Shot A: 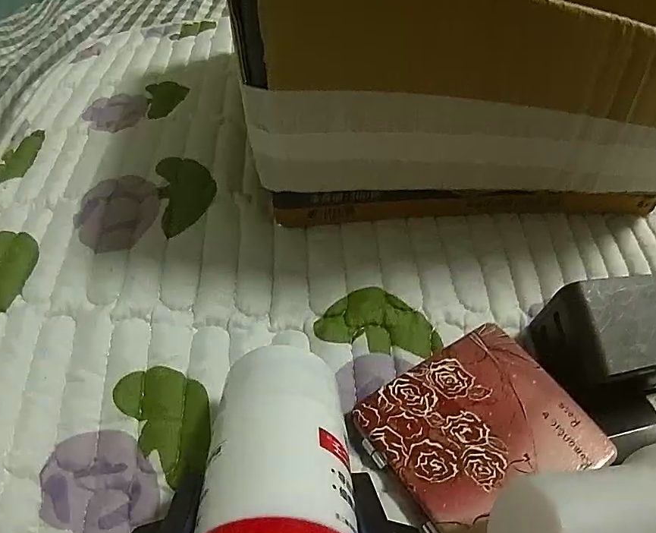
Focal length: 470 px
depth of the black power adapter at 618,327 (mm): 145
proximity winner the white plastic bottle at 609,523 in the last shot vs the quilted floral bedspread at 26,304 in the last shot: white plastic bottle
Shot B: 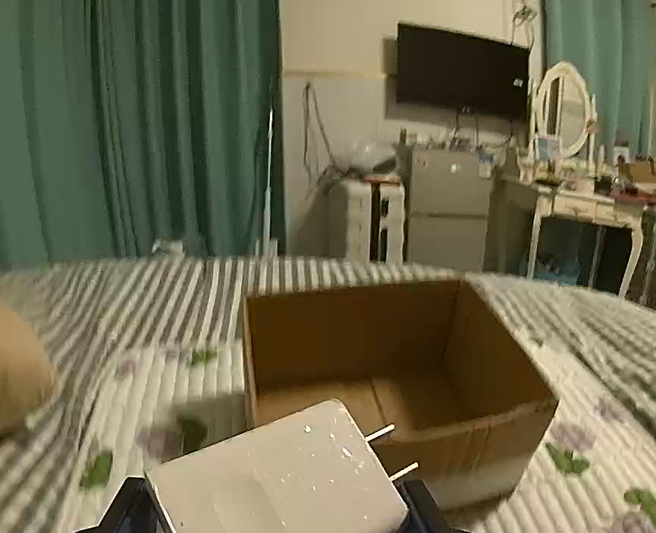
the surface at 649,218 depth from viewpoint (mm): 2121
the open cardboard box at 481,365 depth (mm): 411
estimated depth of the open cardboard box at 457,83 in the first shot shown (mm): 144
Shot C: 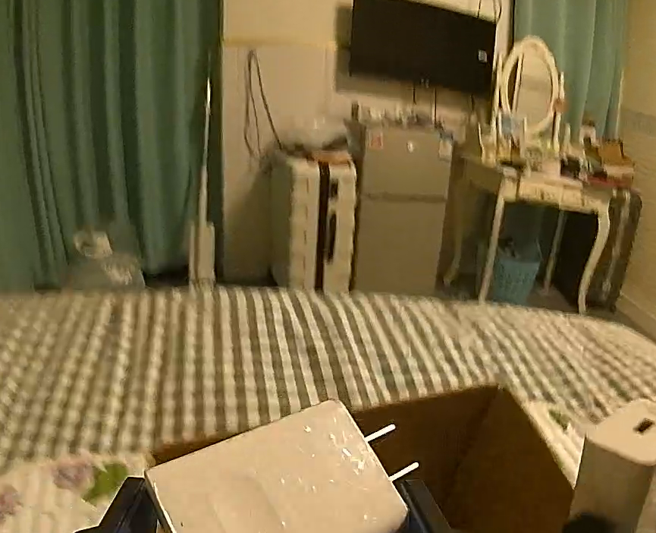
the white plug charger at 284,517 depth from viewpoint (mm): 85
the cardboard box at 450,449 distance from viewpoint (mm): 296
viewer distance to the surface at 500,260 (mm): 2087
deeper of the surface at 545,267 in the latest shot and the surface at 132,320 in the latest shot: surface at 545,267 in the latest shot
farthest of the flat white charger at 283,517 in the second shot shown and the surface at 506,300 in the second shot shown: surface at 506,300 in the second shot shown
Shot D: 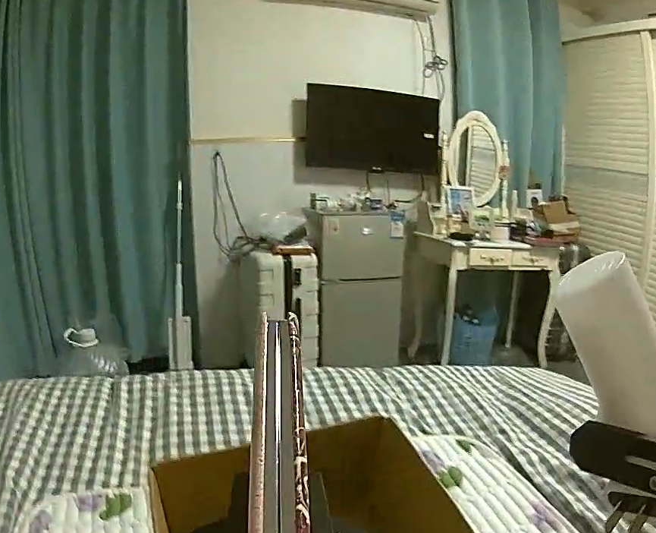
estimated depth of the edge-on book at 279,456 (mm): 78
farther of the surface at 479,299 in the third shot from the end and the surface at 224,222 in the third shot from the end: surface at 224,222 in the third shot from the end
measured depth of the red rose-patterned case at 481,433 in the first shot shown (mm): 135
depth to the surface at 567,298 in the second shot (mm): 710
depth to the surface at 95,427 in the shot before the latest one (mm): 340
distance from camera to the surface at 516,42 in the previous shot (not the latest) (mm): 2093
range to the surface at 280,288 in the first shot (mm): 181
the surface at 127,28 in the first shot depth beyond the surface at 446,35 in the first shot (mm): 226
